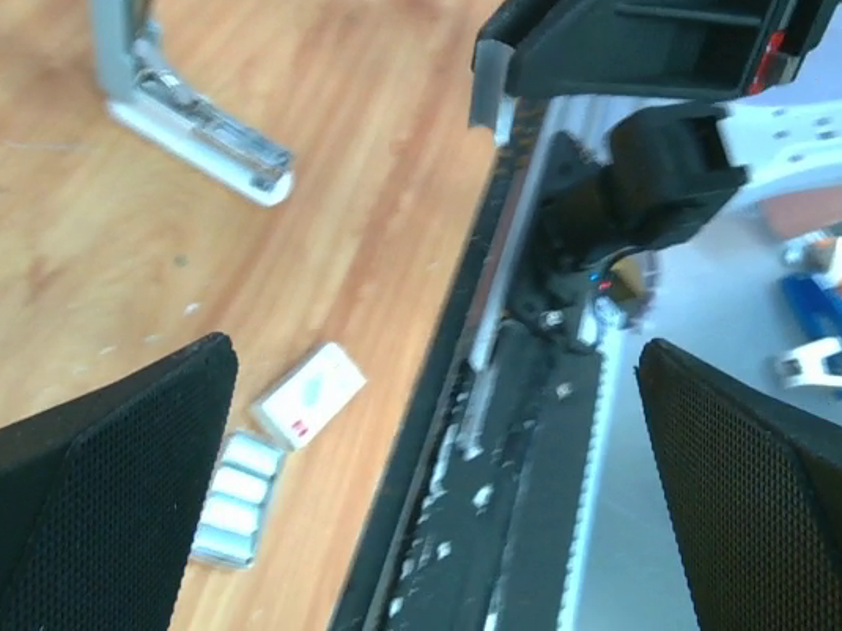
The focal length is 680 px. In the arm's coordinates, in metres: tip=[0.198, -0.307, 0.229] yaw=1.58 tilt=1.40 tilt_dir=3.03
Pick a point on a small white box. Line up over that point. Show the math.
Small white box: at (309, 392)
Going straight down, the gripper lands at: (158, 481)
Error right in the picture ≈ 0.063 m
Error up in the picture ≈ 0.050 m
Picture right, in the arm's axes = (cos(yaw), sin(yaw)) = (cos(1.58), sin(1.58)) = (-0.009, 1.000)
Picture up, in the arm's axes = (-sin(yaw), cos(yaw)) = (-1.000, -0.009)
Move = error right * picture right + error up * picture up = 0.063 * (-0.009, 1.000) + 0.050 * (-1.000, -0.009) = (-0.051, 0.063) m
New position = tip + move = (0.198, -0.307) + (-0.051, 0.063) = (0.147, -0.244) m
Length of the move = sqrt((-0.051)^2 + 0.063^2) = 0.081 m
Lined up already (within 0.02 m)? 0.081 >= 0.02, so no
